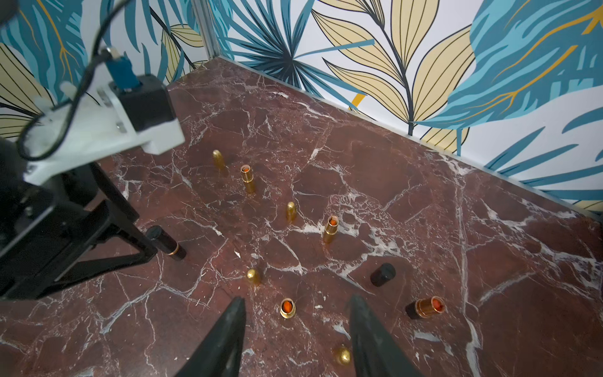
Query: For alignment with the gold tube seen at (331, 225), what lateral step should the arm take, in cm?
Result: 5.0 cm right, more or less.
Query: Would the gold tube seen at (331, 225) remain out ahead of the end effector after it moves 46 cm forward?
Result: No
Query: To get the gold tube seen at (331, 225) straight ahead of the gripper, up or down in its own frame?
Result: Move the gripper down.
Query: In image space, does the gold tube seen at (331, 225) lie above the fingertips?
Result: Yes.
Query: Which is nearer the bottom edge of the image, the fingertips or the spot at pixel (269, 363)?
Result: The spot at pixel (269, 363) is closer to the bottom edge than the fingertips.
